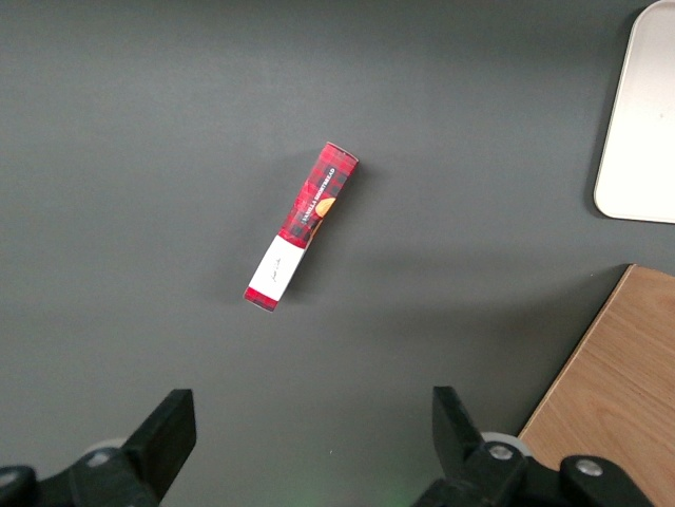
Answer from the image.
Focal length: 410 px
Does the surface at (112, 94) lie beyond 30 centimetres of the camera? yes
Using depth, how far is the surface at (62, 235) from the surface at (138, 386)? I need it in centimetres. approx 24.1 centimetres
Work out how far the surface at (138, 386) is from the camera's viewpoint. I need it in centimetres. I'd say 60.9 centimetres.
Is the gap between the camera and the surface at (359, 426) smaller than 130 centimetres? yes
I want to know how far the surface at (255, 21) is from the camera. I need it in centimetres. The surface at (255, 21) sits about 47.9 centimetres away.
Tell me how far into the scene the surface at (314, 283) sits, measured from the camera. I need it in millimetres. The surface at (314, 283) sits about 568 millimetres away.
